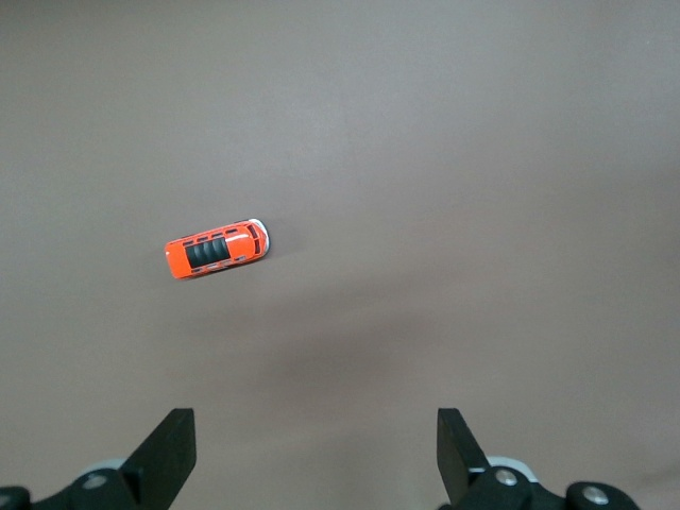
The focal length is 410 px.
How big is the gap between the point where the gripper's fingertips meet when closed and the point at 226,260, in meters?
0.372

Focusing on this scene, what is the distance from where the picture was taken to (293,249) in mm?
555

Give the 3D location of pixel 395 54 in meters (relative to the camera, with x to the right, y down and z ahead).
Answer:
(0.067, -0.262, 0.523)

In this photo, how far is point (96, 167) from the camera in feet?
1.735

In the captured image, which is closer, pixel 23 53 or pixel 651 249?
pixel 23 53

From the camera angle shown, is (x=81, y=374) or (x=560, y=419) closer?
(x=81, y=374)

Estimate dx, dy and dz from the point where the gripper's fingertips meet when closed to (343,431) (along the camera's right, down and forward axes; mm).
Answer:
(11, 188, 432)

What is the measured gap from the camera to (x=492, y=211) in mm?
559

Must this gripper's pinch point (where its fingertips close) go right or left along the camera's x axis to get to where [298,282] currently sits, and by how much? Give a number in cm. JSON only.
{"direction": "left", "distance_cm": 5.1}

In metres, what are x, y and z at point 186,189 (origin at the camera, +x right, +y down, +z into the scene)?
(-0.206, -0.092, 0.538)

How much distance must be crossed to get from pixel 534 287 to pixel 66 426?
69.0 cm

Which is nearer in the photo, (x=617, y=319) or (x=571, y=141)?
(x=571, y=141)

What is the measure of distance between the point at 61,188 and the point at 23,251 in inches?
3.89

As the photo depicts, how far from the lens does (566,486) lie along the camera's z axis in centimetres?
61.9

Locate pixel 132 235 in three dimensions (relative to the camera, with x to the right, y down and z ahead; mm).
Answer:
(-280, -32, 544)

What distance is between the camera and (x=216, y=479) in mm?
598

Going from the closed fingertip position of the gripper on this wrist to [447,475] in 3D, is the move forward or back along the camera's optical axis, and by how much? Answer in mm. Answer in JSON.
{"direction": "back", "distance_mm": 32}

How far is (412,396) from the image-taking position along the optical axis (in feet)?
1.945

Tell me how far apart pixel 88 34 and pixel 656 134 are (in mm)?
747

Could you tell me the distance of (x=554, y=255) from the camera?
57.1 cm

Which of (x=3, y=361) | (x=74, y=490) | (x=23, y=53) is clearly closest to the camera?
(x=74, y=490)

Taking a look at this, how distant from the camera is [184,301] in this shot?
560 millimetres

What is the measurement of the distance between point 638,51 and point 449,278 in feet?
1.261

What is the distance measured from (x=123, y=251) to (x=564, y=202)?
600 millimetres

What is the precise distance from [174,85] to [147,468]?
515 millimetres

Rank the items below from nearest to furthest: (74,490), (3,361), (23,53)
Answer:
1. (74,490)
2. (23,53)
3. (3,361)

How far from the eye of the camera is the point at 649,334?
0.592m
